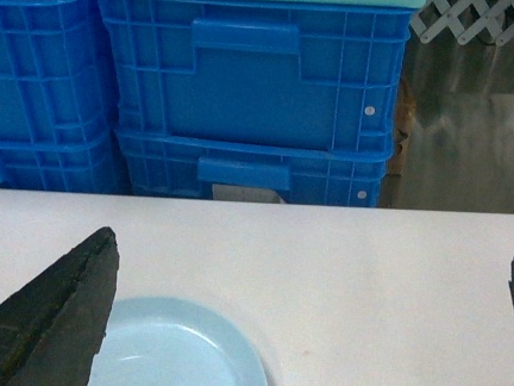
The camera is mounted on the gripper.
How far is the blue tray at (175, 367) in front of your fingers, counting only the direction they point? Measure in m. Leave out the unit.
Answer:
0.139
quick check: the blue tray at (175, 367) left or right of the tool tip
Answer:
left
